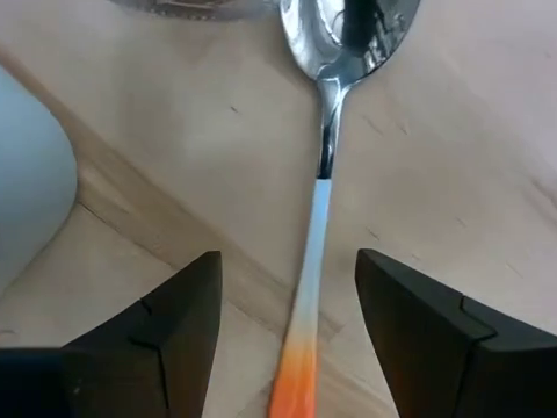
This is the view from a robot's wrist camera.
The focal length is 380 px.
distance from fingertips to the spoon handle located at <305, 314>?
About 13 mm from the spoon handle located at <305, 314>.
